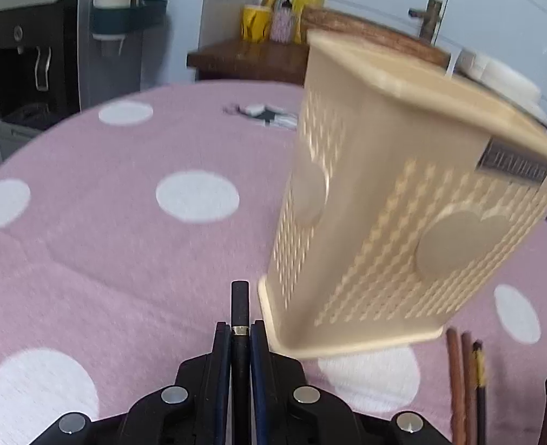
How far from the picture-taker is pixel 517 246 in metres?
0.149

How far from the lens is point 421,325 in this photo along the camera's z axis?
19.2cm

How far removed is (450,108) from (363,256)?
0.210ft

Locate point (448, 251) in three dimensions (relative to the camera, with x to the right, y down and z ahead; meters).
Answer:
(0.077, 0.011, 0.132)

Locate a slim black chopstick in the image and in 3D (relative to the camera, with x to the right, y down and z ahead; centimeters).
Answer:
[240,312], at (-1.2, 3.4, 12.3)

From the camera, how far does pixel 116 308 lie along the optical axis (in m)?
0.178

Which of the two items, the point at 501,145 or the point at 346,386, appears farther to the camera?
the point at 346,386

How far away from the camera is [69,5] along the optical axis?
43.3 cm

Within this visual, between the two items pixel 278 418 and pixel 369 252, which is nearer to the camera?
pixel 278 418

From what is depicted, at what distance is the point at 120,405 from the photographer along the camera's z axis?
136mm

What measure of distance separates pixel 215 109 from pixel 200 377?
391 millimetres

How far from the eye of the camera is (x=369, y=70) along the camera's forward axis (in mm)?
83

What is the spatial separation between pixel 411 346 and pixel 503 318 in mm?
123

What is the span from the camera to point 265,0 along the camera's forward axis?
880mm

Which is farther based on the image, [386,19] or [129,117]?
[386,19]

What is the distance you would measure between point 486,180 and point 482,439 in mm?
165

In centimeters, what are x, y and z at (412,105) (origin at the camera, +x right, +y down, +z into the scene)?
(3.8, -3.2, 8.0)

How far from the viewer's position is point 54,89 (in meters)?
0.560
